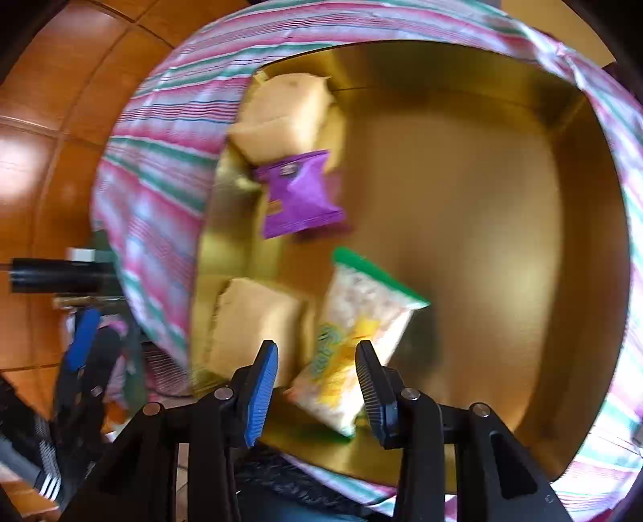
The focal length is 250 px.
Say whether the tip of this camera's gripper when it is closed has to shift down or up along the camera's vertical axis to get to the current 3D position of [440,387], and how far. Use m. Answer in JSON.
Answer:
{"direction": "down", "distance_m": 0.035}

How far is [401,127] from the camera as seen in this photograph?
0.495 feet

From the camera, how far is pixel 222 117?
0.223 m

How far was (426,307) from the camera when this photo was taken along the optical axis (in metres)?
0.145

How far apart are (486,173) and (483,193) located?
0.65 inches

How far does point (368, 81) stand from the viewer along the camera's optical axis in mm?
150

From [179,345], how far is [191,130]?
0.860 ft

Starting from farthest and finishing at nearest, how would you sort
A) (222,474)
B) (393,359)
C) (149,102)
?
1. (149,102)
2. (393,359)
3. (222,474)

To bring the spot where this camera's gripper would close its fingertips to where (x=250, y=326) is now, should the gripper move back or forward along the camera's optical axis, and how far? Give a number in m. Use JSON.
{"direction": "forward", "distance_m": 0.022}

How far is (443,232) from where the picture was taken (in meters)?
0.142

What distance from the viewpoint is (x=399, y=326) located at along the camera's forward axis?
0.418 feet

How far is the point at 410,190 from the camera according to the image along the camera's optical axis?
15.0 centimetres

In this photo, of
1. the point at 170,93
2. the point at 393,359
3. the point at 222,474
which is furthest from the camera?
the point at 170,93

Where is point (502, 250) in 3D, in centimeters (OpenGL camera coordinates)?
(12.0, 2.0, -12.6)

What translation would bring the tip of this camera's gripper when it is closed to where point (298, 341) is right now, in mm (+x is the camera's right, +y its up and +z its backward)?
(-13, -5, -36)

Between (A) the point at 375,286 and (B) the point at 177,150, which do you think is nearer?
(A) the point at 375,286

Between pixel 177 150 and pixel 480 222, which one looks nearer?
pixel 480 222

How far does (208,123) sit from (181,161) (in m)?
0.056

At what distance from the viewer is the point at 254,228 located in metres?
0.195

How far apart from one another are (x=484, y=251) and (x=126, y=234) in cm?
40.7

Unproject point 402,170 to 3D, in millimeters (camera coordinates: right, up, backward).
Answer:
(60, 77, -152)

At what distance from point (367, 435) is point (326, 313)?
0.090 m

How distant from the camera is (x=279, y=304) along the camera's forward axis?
6.08 inches

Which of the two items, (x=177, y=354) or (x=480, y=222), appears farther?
(x=177, y=354)

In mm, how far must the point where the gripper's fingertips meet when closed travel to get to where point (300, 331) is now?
39

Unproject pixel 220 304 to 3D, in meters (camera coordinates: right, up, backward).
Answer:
(-0.069, -0.018, -0.168)

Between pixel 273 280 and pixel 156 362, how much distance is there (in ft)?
2.402
